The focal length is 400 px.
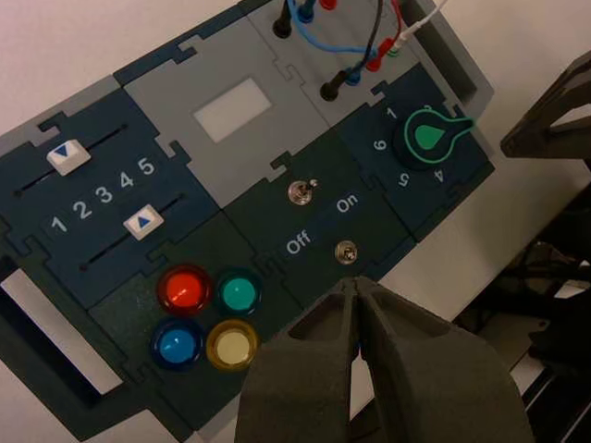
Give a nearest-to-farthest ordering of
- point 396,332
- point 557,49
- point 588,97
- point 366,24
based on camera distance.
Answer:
point 396,332, point 588,97, point 366,24, point 557,49

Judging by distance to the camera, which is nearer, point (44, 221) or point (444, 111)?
point (44, 221)

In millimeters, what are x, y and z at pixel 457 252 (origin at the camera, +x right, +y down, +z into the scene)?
(135, 26, 324)

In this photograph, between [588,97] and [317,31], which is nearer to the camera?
[588,97]

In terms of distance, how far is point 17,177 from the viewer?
24.6 centimetres

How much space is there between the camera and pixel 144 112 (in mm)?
267

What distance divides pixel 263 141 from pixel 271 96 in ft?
0.11

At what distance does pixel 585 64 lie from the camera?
0.23 metres

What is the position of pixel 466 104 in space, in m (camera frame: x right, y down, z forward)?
(0.144, -0.099, 0.325)

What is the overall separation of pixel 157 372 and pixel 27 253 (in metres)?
0.10

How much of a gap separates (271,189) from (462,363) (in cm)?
21.6

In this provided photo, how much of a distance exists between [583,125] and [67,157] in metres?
0.31

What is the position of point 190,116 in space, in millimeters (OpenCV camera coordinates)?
(-69, -70, 273)

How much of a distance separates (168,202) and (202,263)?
4.5 cm

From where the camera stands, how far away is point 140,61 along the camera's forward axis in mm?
269

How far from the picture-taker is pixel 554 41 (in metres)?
0.37

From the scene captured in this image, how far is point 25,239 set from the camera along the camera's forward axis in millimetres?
244

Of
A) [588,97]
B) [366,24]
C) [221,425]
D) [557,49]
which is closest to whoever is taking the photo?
[588,97]

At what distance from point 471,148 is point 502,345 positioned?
33.8cm

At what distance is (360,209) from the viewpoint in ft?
0.96

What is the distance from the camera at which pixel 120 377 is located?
248 millimetres

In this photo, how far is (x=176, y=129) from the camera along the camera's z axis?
270 mm
